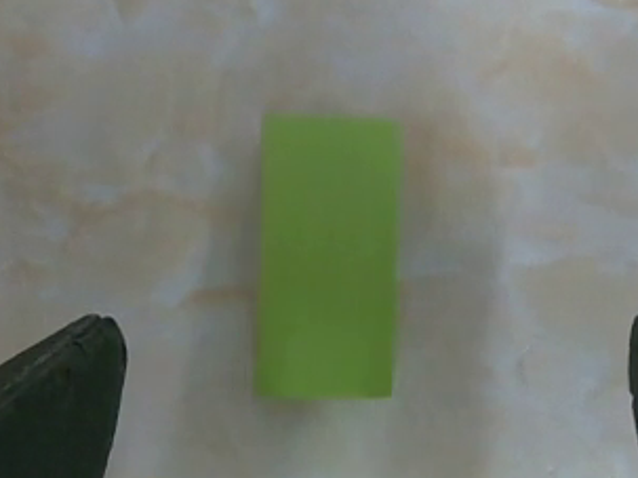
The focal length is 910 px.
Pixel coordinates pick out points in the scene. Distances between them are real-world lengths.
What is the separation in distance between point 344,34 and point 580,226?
0.06 meters

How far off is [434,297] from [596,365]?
3.7cm

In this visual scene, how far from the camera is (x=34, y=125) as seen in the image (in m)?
0.18

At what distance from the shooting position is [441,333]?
0.614 ft

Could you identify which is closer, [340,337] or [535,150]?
[340,337]

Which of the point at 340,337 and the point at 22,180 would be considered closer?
the point at 340,337

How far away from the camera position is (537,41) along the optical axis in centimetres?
19.1

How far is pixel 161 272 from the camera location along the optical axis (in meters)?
0.18

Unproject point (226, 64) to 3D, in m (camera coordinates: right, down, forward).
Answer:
(-0.019, -0.036, 0.187)

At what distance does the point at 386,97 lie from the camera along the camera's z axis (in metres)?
0.19

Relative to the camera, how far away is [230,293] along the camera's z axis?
185 millimetres

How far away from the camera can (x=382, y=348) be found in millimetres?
162

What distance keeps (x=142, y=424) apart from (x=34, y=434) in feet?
0.23

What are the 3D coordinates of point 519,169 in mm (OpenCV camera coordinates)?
(42, -15, 190)

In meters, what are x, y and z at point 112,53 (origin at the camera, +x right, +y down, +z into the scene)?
(-0.041, -0.038, 0.186)

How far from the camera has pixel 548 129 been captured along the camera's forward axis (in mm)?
190

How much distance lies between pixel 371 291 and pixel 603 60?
3.00 inches

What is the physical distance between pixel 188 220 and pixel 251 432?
1.75 inches

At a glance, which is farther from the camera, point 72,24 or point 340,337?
point 72,24

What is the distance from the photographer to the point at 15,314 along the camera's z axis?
18.3 centimetres

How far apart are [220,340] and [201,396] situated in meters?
0.01
